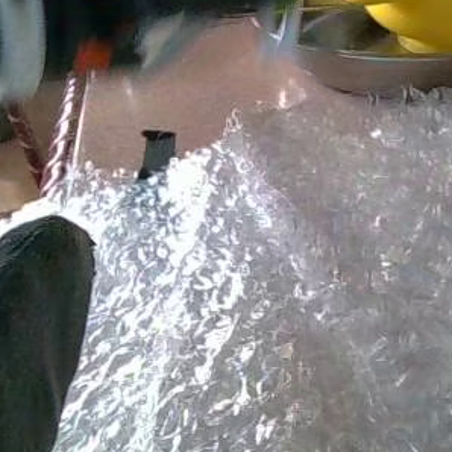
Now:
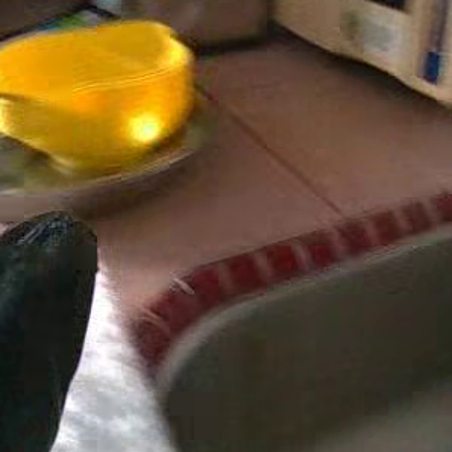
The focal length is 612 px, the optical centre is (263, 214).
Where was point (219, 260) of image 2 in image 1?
out of view
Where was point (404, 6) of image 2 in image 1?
out of view
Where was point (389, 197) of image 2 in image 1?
out of view
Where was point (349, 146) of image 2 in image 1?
out of view
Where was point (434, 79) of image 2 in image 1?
out of view
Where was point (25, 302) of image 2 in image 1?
on the gripper
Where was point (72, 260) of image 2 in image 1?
on the gripper
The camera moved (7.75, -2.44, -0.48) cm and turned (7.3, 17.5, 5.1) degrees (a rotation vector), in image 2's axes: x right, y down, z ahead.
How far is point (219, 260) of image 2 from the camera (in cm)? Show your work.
In image 1: out of view, so can't triangulate
Depth by eye ≈ 27.6 cm
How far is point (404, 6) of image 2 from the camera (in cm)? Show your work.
In image 1: out of view, so can't triangulate
Depth by eye ≈ 36.4 cm
